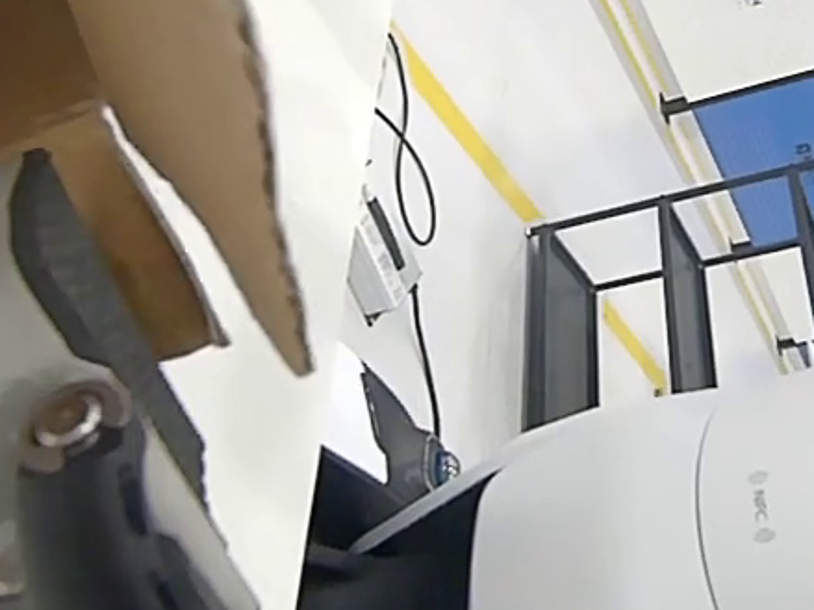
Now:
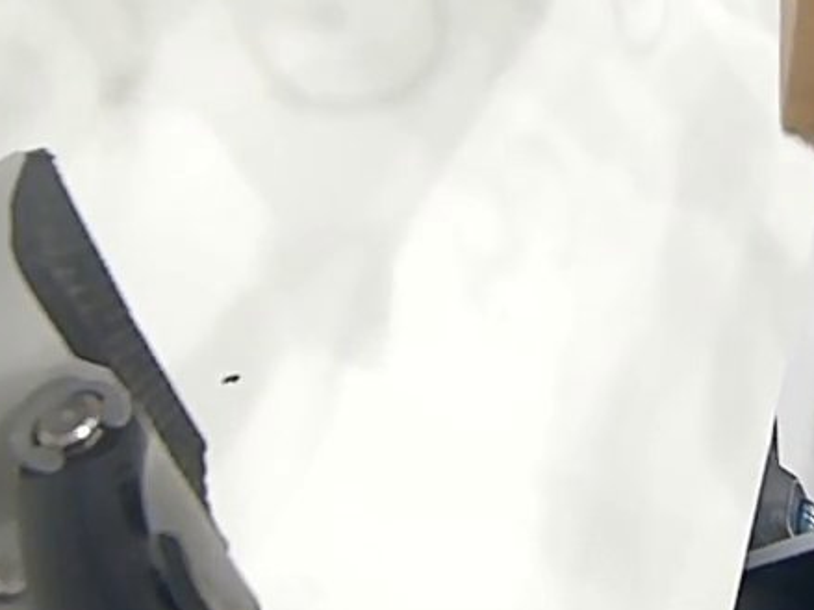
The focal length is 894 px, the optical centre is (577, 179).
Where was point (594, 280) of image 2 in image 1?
hidden
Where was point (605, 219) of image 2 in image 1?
hidden
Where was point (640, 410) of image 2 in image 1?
hidden
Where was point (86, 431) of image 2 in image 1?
on the gripper
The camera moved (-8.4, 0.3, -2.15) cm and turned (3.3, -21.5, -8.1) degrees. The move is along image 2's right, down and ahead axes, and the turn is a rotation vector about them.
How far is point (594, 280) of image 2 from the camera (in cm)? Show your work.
Same point in image 1: hidden, so can't triangulate
Estimated depth ≈ 37.7 cm
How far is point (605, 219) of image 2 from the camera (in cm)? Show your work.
Same point in image 1: hidden, so can't triangulate
Estimated depth ≈ 39.0 cm
